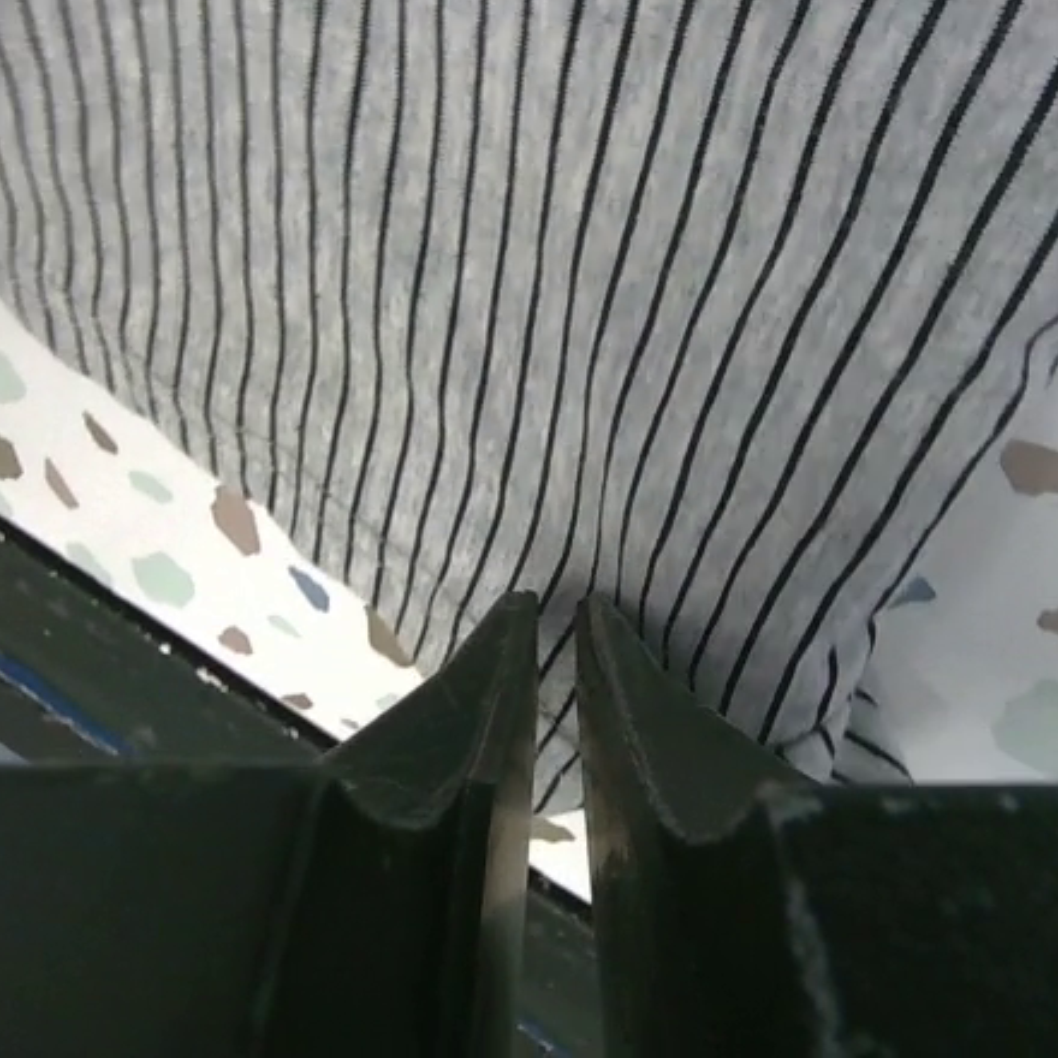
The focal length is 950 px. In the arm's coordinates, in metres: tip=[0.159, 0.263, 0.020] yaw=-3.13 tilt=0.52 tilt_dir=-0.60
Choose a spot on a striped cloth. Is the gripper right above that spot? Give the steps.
Striped cloth: pixel (631, 251)
Going straight down, the gripper lands at: (586, 564)
Offset right in the picture ≈ 0.007 m
Offset up in the picture ≈ 0.056 m
Picture right, in the arm's axes = (cos(yaw), sin(yaw)) = (cos(-3.13), sin(-3.13)) = (-1.000, -0.012)
Picture up, in the arm's axes = (-sin(yaw), cos(yaw)) = (0.012, -1.000)
Move = offset right * picture right + offset up * picture up = 0.007 * (-1.000, -0.012) + 0.056 * (0.012, -1.000) = (-0.006, -0.056) m
New position = tip + move = (0.159, 0.263) + (-0.006, -0.056) = (0.153, 0.207) m
Length of the move = sqrt((-0.006)^2 + (-0.056)^2) = 0.056 m
Lined up (within 0.02 m)? 0.056 >= 0.02, so no
